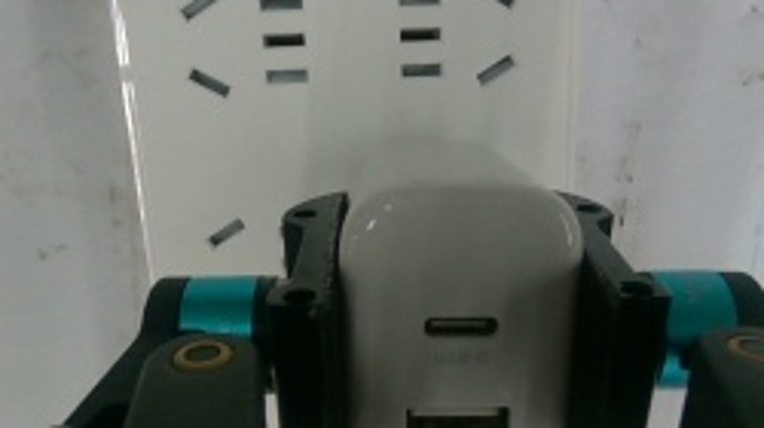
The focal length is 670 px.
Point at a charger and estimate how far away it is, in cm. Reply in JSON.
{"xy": [459, 365], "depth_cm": 7.0}
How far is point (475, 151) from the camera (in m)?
0.126
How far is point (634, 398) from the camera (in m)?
0.068
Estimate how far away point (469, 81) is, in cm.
12.7
